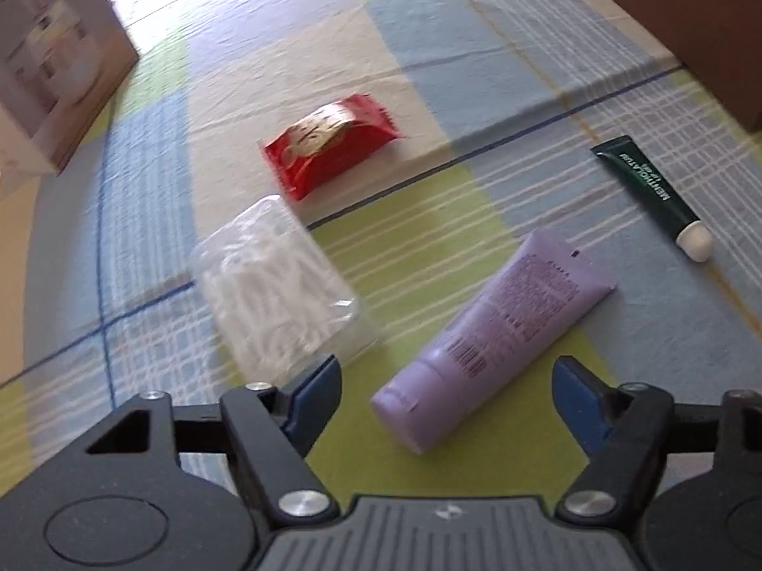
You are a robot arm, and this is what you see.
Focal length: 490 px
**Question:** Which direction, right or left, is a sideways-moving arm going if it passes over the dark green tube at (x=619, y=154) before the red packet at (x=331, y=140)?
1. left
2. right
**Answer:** 1. left

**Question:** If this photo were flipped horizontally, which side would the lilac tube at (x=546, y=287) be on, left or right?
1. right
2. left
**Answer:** 2. left

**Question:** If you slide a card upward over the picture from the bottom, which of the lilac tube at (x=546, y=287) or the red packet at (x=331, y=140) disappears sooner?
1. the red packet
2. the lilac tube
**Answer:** 2. the lilac tube

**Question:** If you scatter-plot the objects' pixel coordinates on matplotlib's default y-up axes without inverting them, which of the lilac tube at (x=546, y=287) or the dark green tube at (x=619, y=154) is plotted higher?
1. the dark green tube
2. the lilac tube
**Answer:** 2. the lilac tube

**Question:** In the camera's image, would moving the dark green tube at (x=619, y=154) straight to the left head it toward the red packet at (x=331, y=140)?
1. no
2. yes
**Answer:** 2. yes

